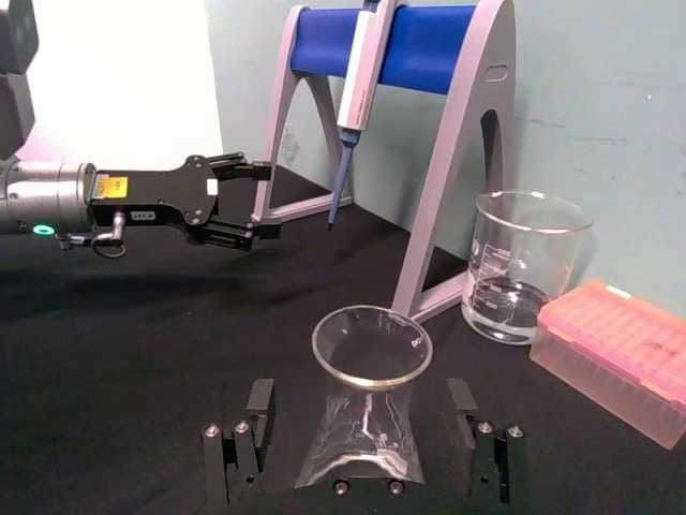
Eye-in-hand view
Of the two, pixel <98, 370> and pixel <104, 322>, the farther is pixel <104, 322>.
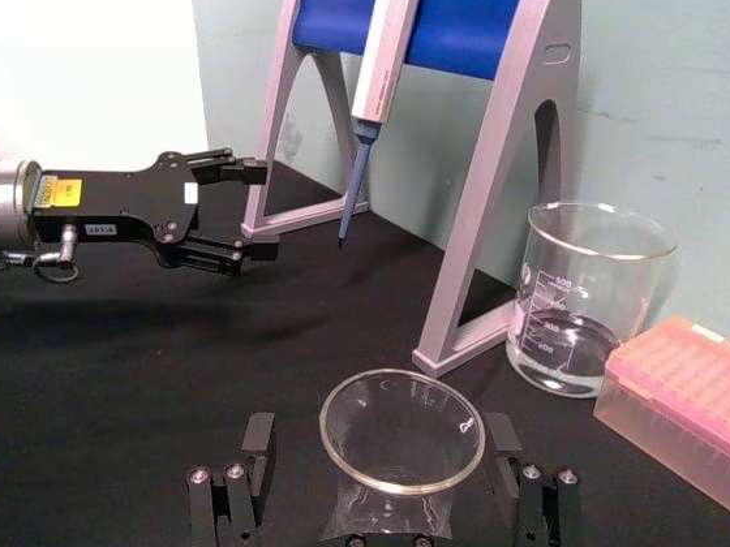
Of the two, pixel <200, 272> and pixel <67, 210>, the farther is pixel <200, 272>.
